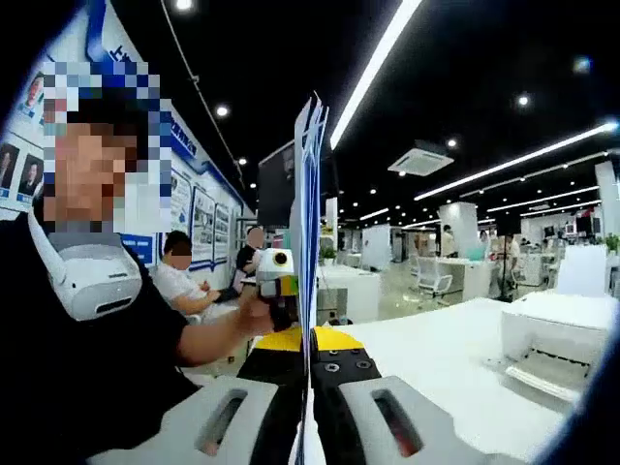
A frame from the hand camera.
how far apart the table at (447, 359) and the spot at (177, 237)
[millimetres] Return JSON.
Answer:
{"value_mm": 1671}
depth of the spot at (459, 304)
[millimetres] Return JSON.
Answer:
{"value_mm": 785}
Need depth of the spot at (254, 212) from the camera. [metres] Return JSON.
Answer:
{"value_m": 5.657}
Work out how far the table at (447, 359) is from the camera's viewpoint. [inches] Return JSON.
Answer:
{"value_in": 14.5}
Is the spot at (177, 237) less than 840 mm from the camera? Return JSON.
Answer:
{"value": false}
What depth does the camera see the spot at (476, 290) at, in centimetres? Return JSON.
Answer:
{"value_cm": 252.8}
